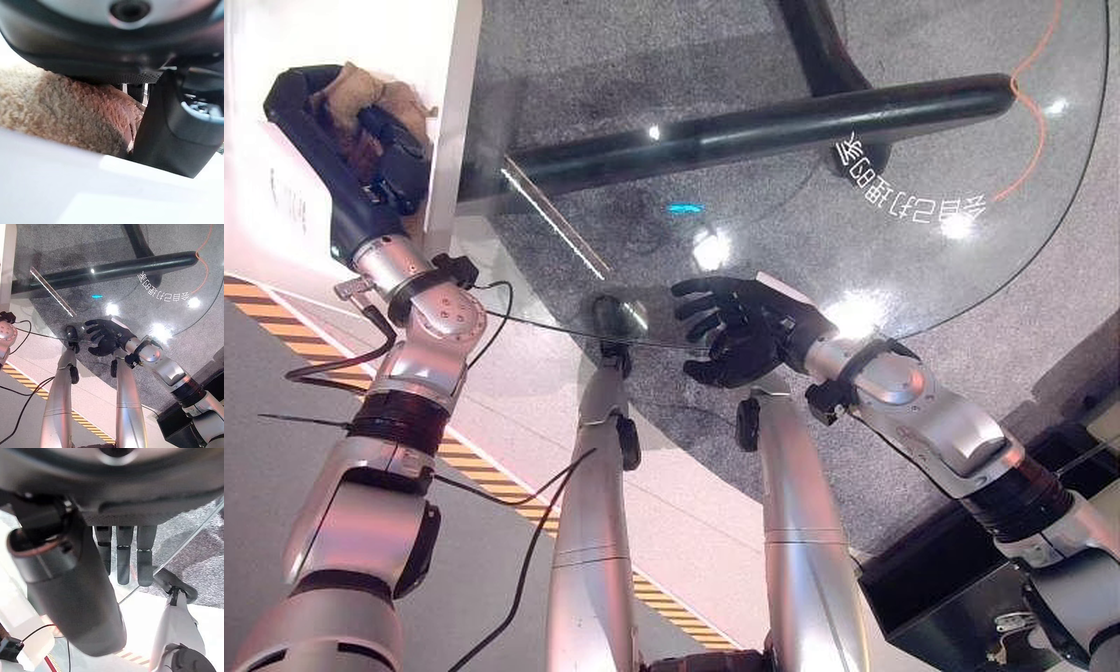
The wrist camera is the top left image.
| lens-to-spot at [57, 169] distance | 48 millimeters |
| depth reading for the spot at [145, 172] | 56 millimeters |
| the spot at [46, 158] range from camera | 47 millimeters |
| measured depth of the spot at [179, 25] | 44 millimeters |
